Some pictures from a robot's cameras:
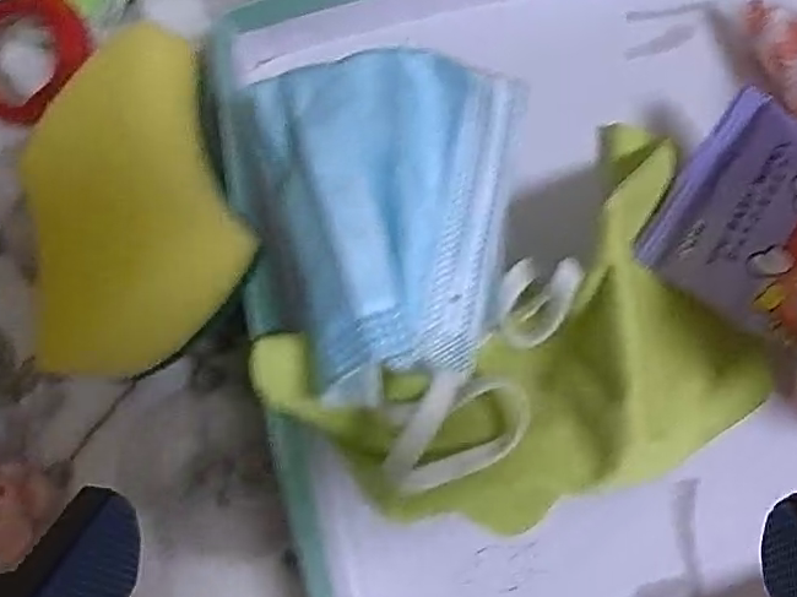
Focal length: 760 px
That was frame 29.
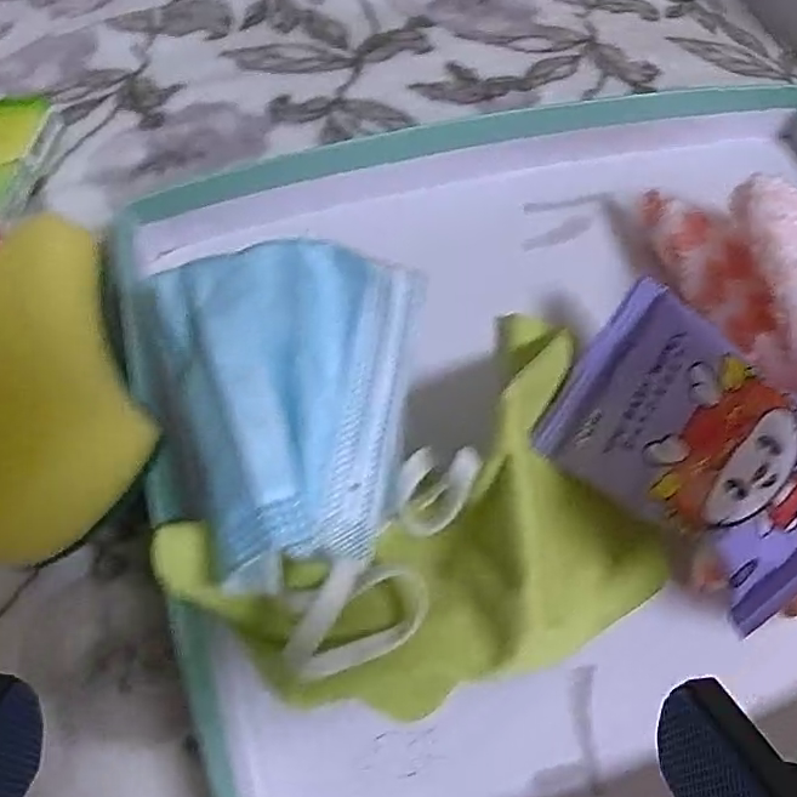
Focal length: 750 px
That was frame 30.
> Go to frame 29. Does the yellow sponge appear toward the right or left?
Left
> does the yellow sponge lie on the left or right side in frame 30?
Left
